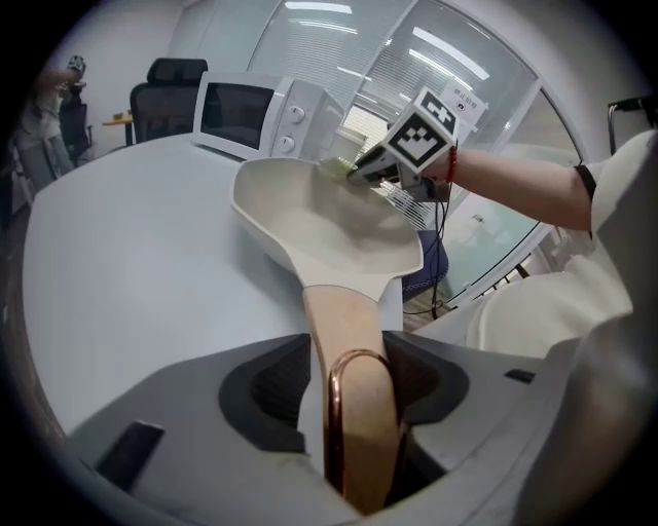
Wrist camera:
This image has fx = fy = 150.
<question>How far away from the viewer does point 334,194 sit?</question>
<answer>11.9 inches.</answer>
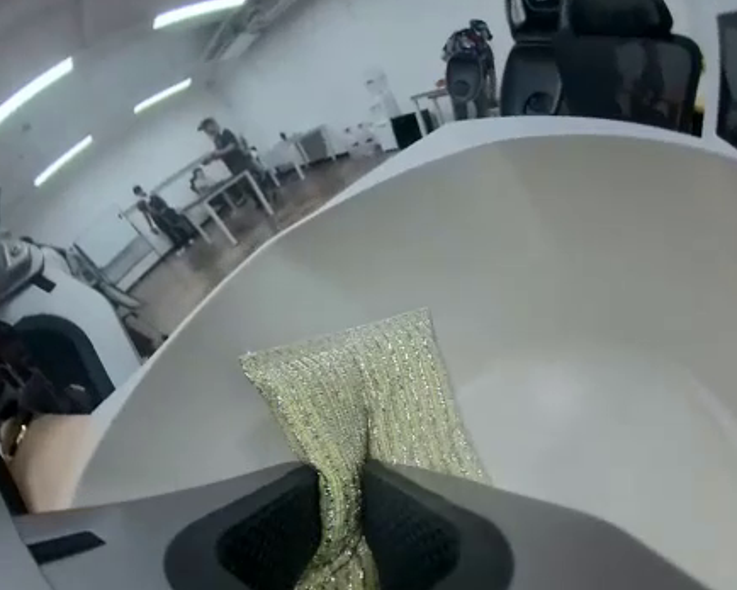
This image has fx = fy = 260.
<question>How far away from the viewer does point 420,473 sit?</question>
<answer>3.3 inches.</answer>
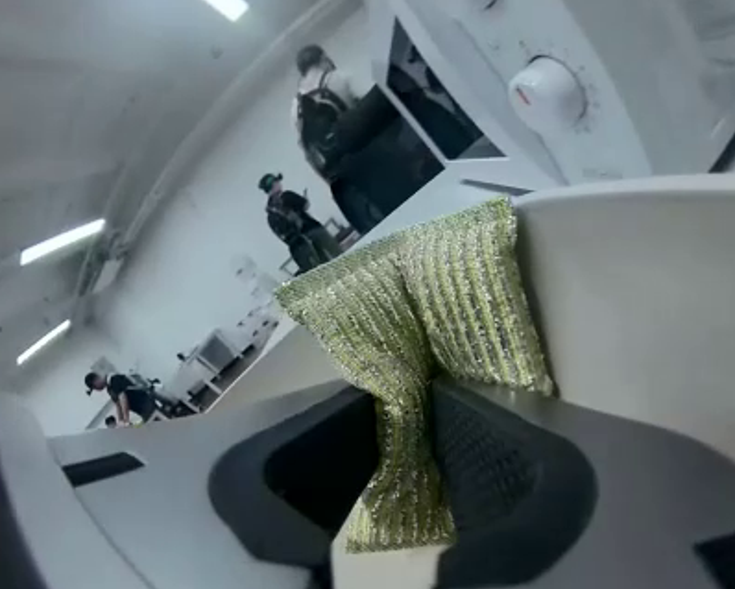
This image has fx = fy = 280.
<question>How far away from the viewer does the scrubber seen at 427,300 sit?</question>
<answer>4.1 inches.</answer>
